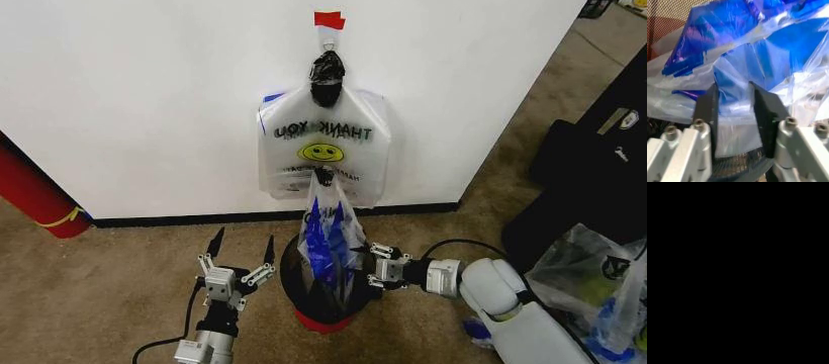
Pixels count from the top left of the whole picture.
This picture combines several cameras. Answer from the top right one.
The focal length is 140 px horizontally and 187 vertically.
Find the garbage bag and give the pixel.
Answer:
(755, 44)

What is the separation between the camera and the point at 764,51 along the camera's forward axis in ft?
0.477

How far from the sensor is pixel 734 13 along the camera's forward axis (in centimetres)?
15.2

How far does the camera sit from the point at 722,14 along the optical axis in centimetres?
14.9

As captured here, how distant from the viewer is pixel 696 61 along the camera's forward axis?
141 mm

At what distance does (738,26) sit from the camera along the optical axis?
0.150 meters

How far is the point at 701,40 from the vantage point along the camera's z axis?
141 millimetres

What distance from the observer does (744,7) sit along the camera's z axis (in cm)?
15.5
